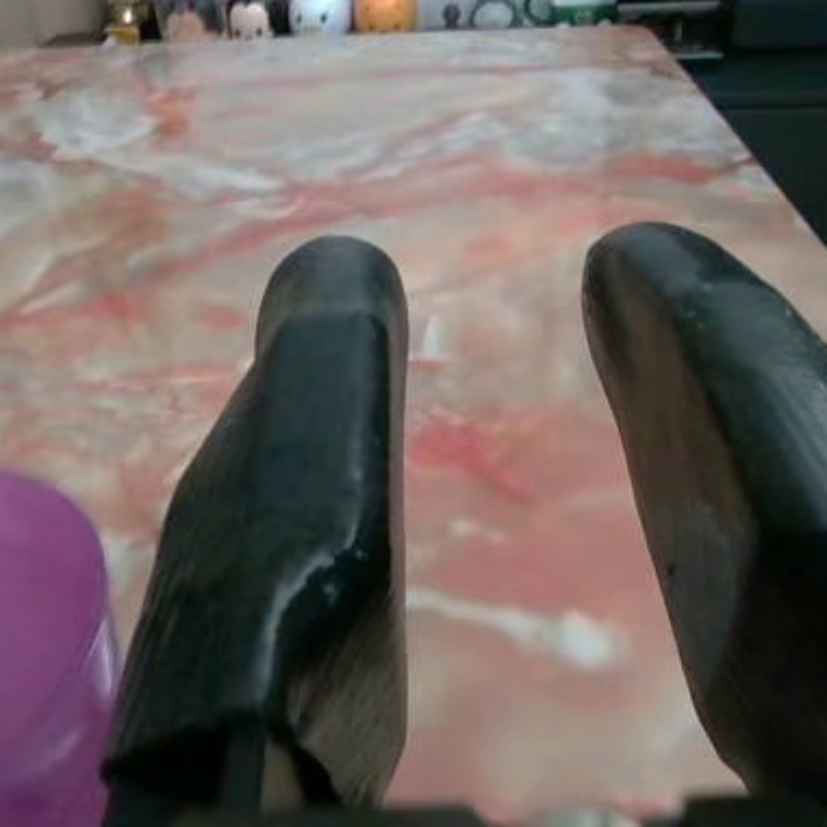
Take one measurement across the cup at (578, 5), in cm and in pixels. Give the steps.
Actual size ≈ 13.3 cm
Endpoints: (524, 5), (615, 5)
Size in the image = 615 - 524 = 91 px
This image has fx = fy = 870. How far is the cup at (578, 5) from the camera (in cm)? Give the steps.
Depth = focal length * actual size / size in the image = 870 * 13.3 / 91 = 127.2 cm
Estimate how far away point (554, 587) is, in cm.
21.6
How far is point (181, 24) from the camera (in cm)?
122.9
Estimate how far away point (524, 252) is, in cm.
37.3
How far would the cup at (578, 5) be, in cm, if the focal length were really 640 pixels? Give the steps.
Depth = focal length * actual size / size in the image = 640 * 13.3 / 91 = 93.5 cm
